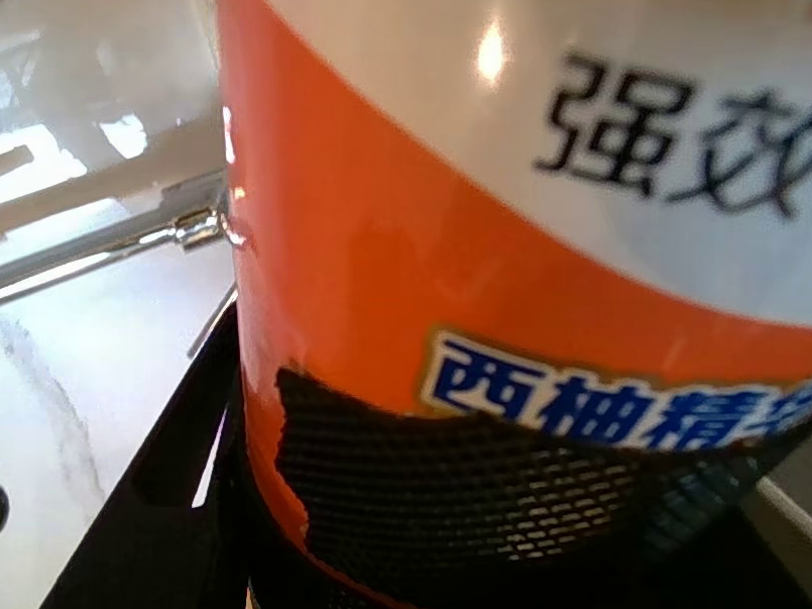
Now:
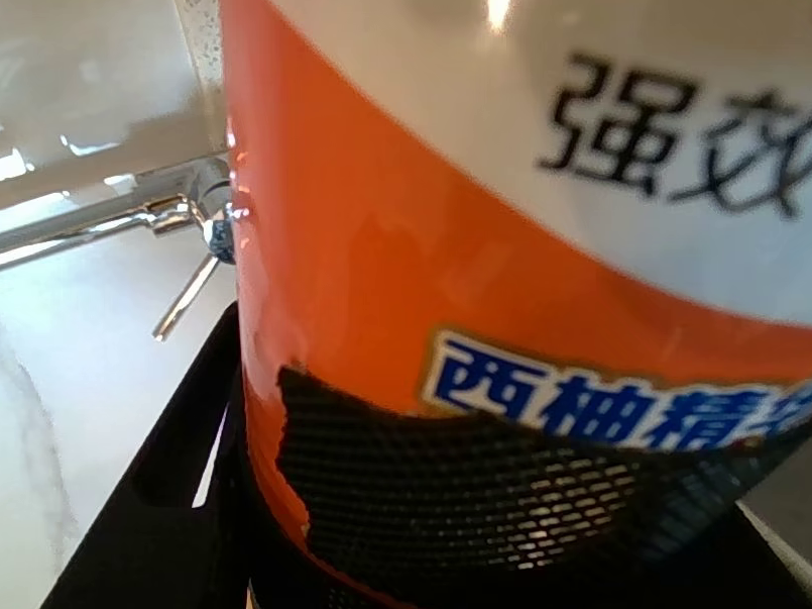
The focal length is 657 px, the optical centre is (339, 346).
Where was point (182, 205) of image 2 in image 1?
[210, 219]
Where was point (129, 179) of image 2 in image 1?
[156, 192]
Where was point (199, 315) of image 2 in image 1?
hidden
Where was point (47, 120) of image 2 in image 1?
[71, 130]
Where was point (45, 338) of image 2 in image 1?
[78, 351]
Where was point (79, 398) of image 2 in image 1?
[114, 408]
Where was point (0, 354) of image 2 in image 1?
[34, 370]
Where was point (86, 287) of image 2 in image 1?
[116, 298]
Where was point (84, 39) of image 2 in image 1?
[104, 47]
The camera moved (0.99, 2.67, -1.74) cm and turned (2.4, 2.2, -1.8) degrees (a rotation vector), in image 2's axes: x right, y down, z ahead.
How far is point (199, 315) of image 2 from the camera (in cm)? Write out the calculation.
Same point in image 1: hidden, so can't triangulate
Estimated depth ~ 60.7 cm
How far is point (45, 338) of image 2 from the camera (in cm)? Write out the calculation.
Same point in image 1: (78, 351)
Lens distortion: small
With the camera's turn undone = (78, 351) rotated by (-2.4, -2.2, 1.8) degrees = (48, 370)
Parallax in y = 370 - 338 = 32 px
Pixels from centre = 370 - 346 = 24 px
Depth = (focal length * move down - pixels from centre * move ahead) / parallax = (657 * 2.67 - 24 * (-1.74)) / 32 = (1754.19 - (-41.76)) / 32 = 1795.95 / 32 = 56.1 cm
